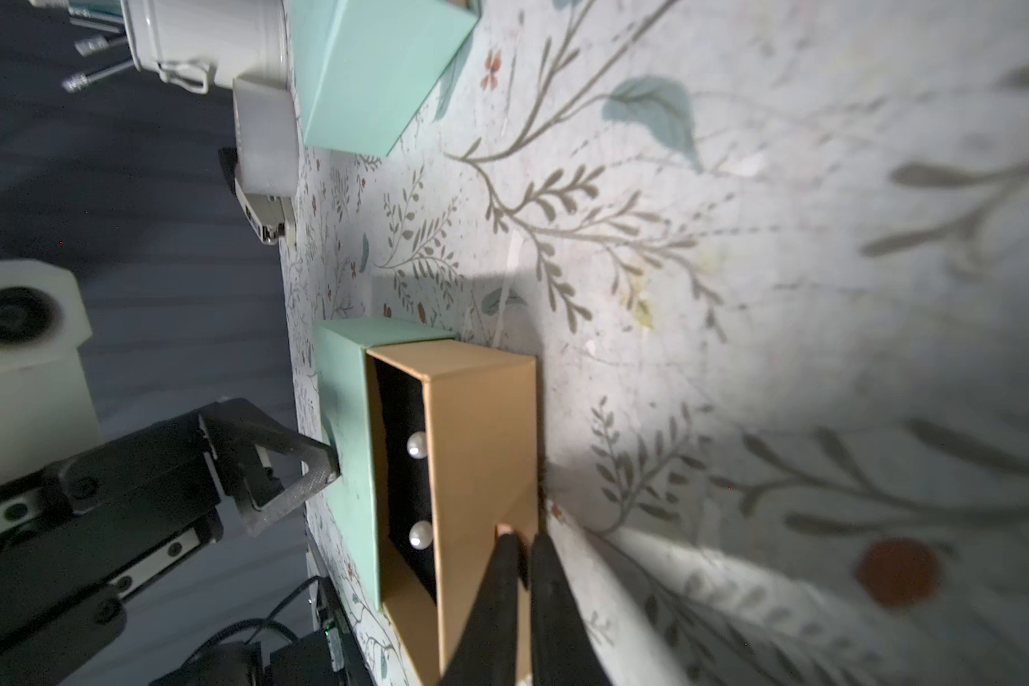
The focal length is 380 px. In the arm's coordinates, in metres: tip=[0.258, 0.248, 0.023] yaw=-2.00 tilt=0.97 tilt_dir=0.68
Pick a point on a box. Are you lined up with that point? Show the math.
Box: at (374, 51)
Where the gripper would land if it went straight down: (572, 535)
Error right in the image: about -0.059 m
Error up in the image: about 0.131 m
Image right, in the arm's axes = (cos(yaw), sin(yaw)) = (cos(-2.00), sin(-2.00)) = (-0.416, -0.909)
Image up, in the arm's axes = (-sin(yaw), cos(yaw)) = (0.909, -0.416)
Move = error right * image right + error up * image up = -0.059 * (-0.416, -0.909) + 0.131 * (0.909, -0.416) = (0.144, -0.001) m
Target = tip + move = (0.258, 0.248) + (0.144, -0.001) = (0.402, 0.247) m
Distance to move = sqrt(0.144^2 + (-0.001)^2) = 0.144 m
Lined up (within 0.02 m)? 0.144 >= 0.02, so no
